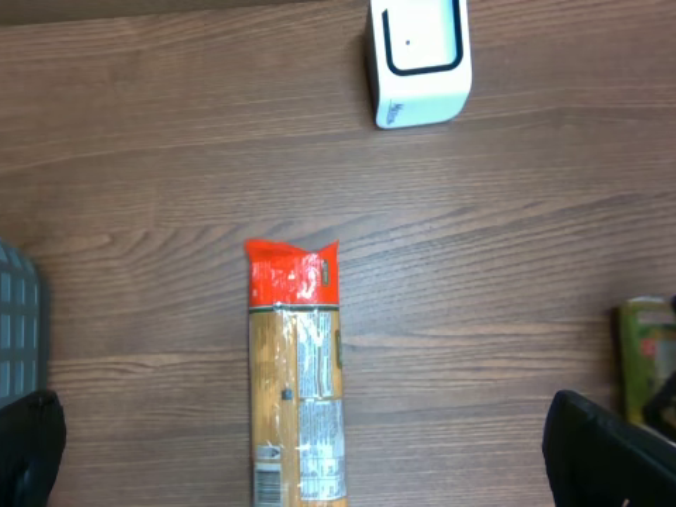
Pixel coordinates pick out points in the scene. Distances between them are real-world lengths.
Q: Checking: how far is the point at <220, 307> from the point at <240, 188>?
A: 0.125 meters
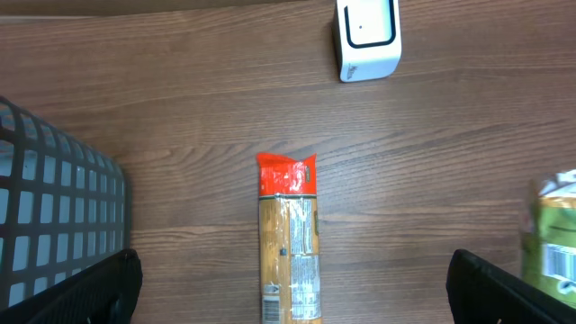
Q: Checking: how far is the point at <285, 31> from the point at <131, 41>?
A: 0.271 meters
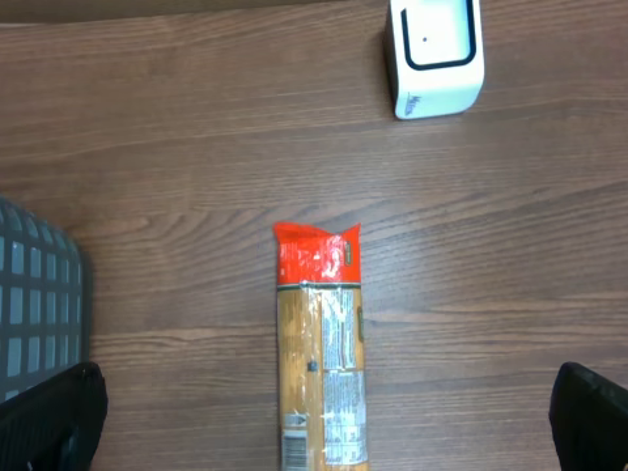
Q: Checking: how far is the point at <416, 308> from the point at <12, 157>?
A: 0.488 meters
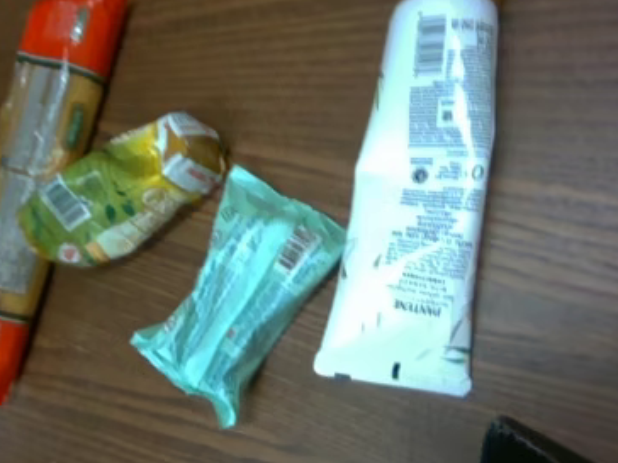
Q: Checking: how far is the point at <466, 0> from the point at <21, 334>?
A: 0.345 meters
